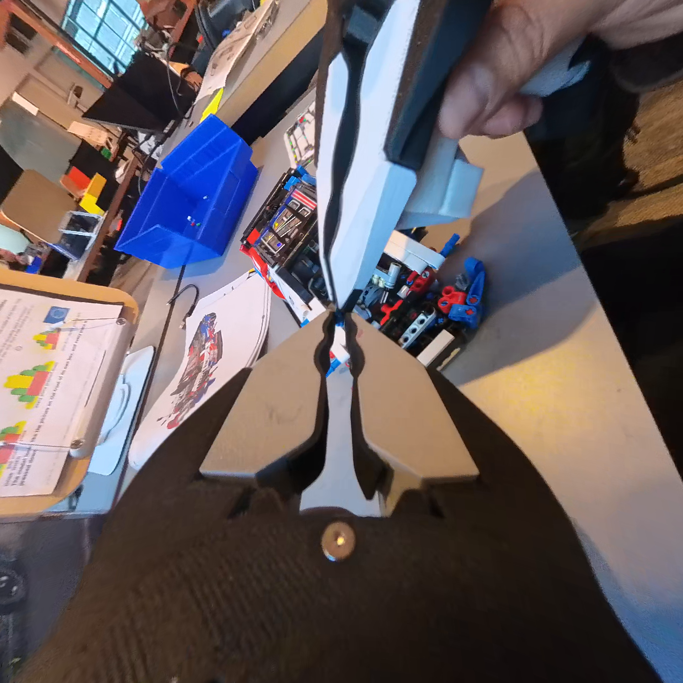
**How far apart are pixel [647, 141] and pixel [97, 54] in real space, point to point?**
About 7118 mm

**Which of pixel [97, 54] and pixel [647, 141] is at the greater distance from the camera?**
Pixel [97, 54]

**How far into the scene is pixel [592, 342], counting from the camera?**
About 149 mm

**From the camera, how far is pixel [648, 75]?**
About 122 mm

